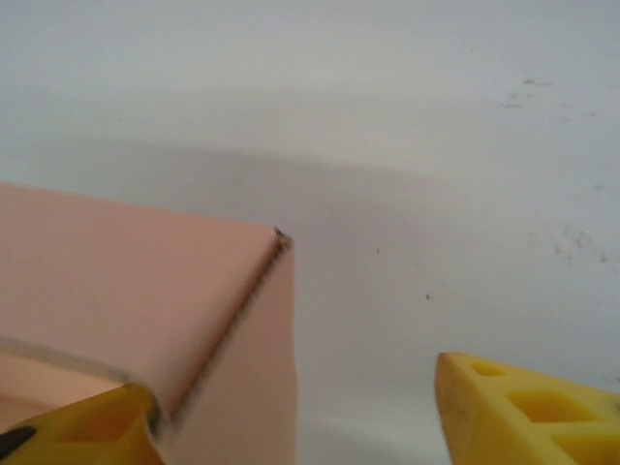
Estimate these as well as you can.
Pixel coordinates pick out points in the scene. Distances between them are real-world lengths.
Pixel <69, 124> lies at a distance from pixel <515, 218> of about 348 millimetres.
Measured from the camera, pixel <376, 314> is 217 millimetres away.
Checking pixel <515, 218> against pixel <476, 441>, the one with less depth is pixel <476, 441>.
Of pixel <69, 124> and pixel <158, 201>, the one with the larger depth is pixel <69, 124>.
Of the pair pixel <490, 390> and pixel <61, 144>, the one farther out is pixel <61, 144>.
